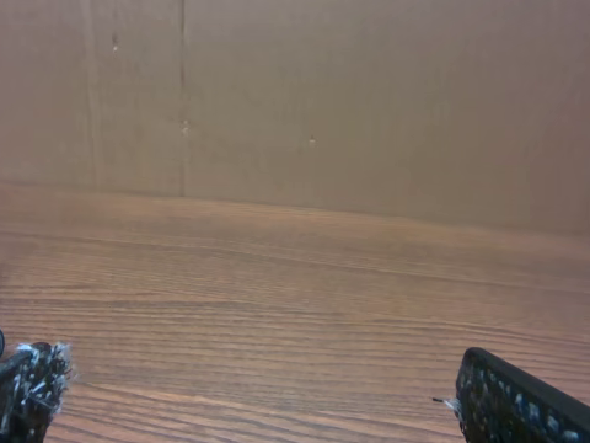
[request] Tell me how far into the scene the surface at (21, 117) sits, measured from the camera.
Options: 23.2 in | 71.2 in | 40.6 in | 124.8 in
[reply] 23.2 in
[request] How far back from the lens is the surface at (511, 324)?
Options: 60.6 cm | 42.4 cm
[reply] 42.4 cm
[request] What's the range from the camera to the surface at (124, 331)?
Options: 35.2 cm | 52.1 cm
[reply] 35.2 cm
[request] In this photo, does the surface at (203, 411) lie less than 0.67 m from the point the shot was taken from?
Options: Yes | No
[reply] Yes
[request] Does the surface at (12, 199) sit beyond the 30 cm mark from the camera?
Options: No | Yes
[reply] Yes
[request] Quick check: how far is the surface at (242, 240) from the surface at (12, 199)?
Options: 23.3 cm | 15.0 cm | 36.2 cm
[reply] 36.2 cm
